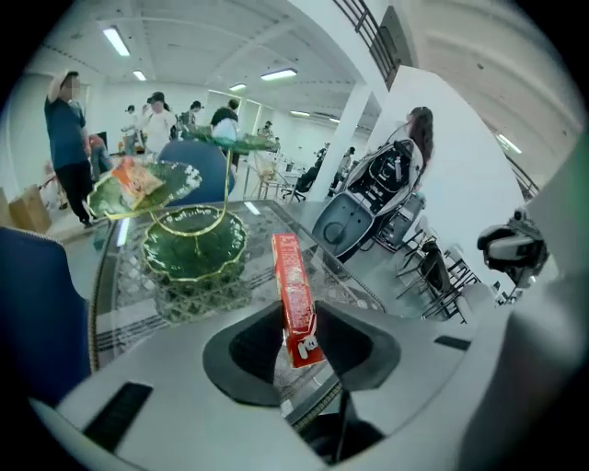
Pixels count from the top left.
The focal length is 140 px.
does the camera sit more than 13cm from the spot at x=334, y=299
Yes
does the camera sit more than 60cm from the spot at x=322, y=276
No
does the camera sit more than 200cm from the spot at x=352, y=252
No
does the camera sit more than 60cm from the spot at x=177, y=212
No
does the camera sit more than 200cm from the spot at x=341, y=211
No
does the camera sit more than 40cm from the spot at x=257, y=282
No
